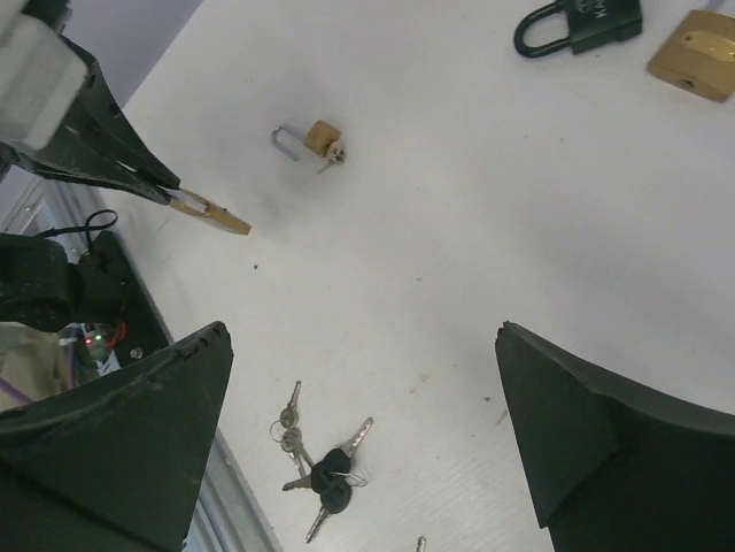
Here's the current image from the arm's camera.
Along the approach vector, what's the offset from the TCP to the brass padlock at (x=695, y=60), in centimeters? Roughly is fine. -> ~23 centimeters
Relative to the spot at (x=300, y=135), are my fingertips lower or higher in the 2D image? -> lower
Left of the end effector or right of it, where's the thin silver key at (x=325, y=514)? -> left
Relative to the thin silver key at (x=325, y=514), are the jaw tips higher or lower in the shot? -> higher
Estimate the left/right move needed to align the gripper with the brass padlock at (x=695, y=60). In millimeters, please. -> 224 millimeters to the right
